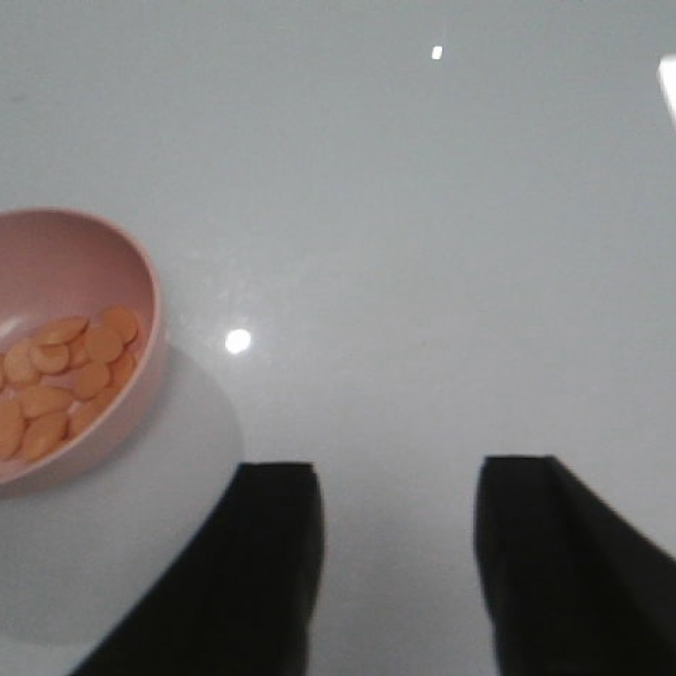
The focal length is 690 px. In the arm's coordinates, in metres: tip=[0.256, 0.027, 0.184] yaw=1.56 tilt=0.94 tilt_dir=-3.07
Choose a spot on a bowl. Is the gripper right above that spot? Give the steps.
Bowl: pixel (14, 271)
Spot straight below the gripper: (457, 657)
Gap right in the picture ≈ -0.194 m
Gap up in the picture ≈ 0.165 m
Picture right, in the arm's axes = (cos(yaw), sin(yaw)) = (cos(1.56), sin(1.56)) = (0.011, 1.000)
Picture up, in the arm's axes = (-sin(yaw), cos(yaw)) = (-1.000, 0.011)
Move = gap right × picture right + gap up × picture up = -0.194 × (0.011, 1.000) + 0.165 × (-1.000, 0.011) = (-0.167, -0.192) m
New position = tip + move = (0.256, 0.027) + (-0.167, -0.192) = (0.089, -0.165) m
Distance to move = √((-0.167)² + (-0.192)²) = 0.254 m
Lined up (within 0.02 m)? 0.254 ≥ 0.02, so no
